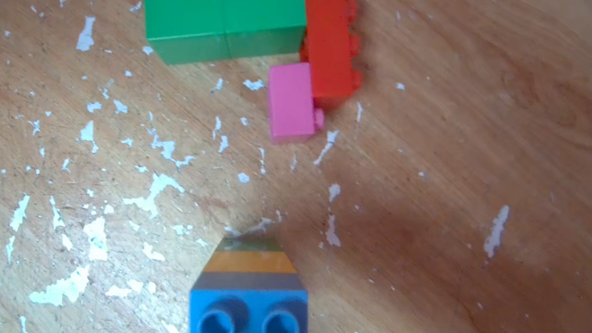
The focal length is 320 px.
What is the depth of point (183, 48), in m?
0.162
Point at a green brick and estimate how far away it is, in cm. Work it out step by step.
Location: (265, 21)
Edges: (223, 9), (304, 3)
Span in the image = √((304 - 223)² + (9 - 3)²) = 81 px
Real span ≈ 3.9 cm
Depth = focal length · real span / span in the image = 320 · 3.9 / 81 = 15.4 cm
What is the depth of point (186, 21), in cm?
15.2
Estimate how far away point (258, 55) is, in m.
0.176
